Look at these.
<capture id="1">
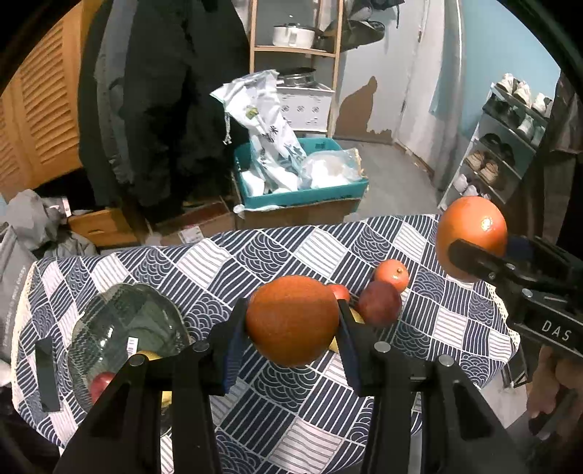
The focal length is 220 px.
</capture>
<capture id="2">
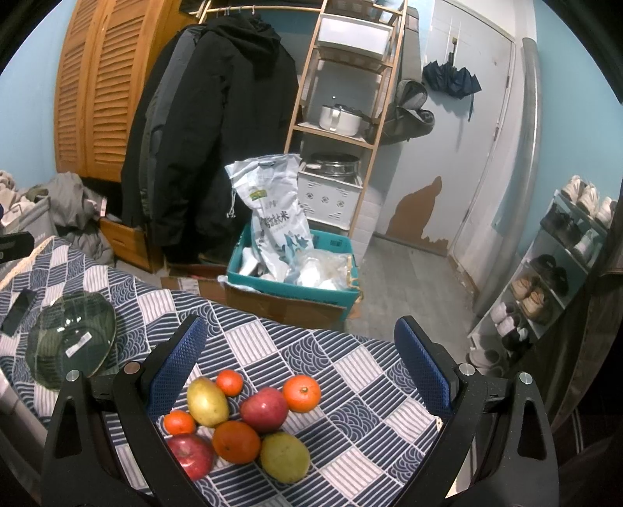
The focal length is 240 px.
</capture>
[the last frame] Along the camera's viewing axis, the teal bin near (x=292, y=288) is 59.6 cm out.
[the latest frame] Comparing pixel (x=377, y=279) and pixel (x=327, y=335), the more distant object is pixel (x=377, y=279).
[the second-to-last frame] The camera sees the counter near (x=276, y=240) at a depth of 39.4 cm.
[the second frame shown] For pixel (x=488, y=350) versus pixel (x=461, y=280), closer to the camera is pixel (x=488, y=350).
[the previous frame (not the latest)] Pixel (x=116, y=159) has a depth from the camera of 42.8 cm.
